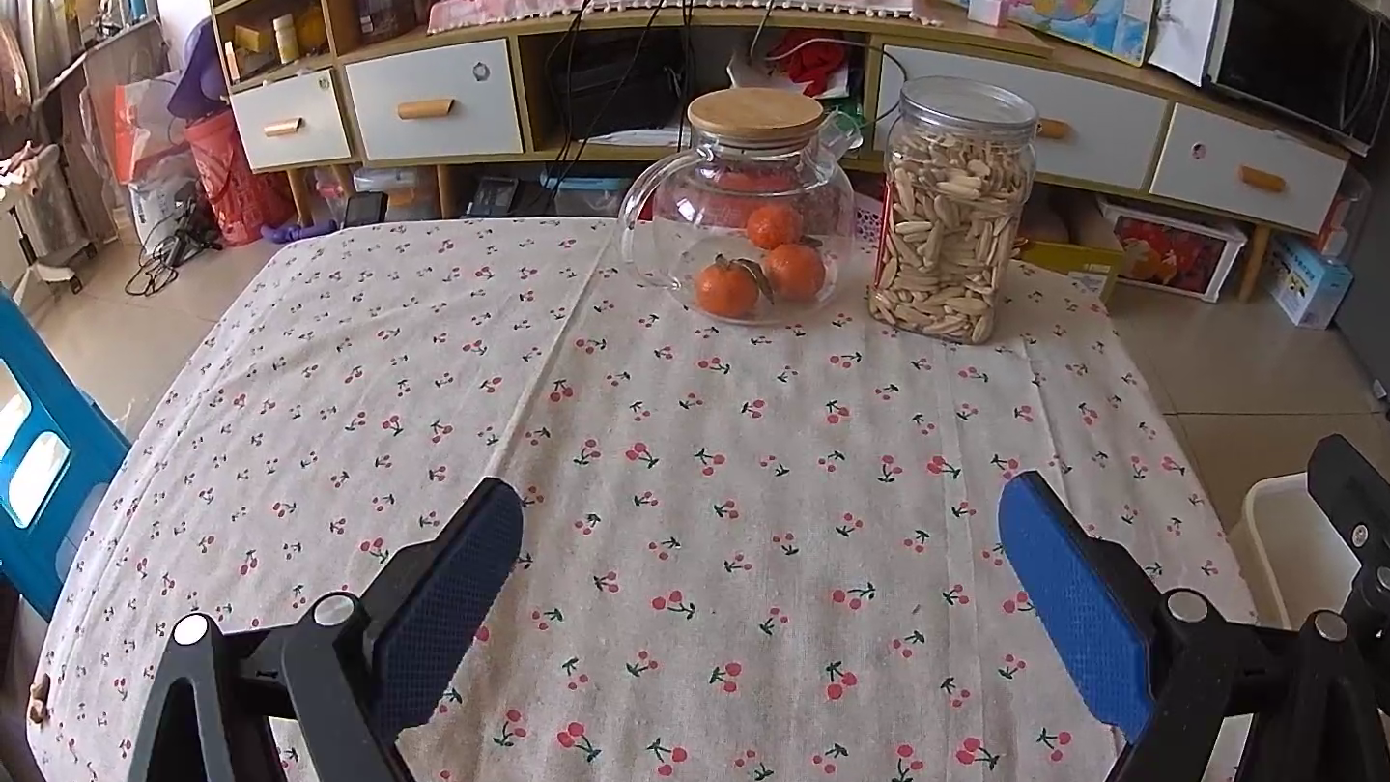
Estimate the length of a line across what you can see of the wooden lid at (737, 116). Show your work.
Physical span: about 8.2 cm
Edges: (688, 116), (824, 116)
Span in pixels = 824 - 688 = 136 px
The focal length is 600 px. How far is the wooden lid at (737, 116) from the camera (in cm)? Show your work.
Depth = focal length * physical span / span in pixels = 600 * 8.2 / 136 = 36.2 cm
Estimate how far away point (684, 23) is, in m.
0.757
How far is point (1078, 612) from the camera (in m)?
0.077
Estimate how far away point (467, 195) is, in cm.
102.2
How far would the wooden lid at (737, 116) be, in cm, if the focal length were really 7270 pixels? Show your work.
Depth = focal length * physical span / span in pixels = 7270 * 8.2 / 136 = 438.3 cm
